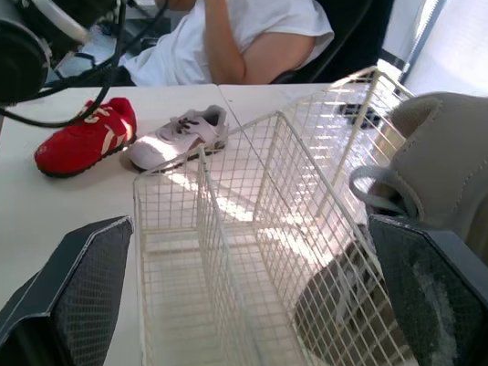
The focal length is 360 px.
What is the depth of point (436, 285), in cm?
7.0
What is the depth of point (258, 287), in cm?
39.9
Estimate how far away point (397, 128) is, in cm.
15.9
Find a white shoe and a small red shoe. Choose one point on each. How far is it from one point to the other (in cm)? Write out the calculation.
White shoe: at (190, 130), depth ~ 51.0 cm
Small red shoe: at (77, 147), depth ~ 47.7 cm
Offset in the image plane ~ 15.2 cm
Depth offset = 51.0 - 47.7 = 3.3 cm
Straight-line distance = sqrt(offset in the image plane**2 + depth offset**2) = sqrt(15.2**2 + 3.3**2) = 15.6 cm
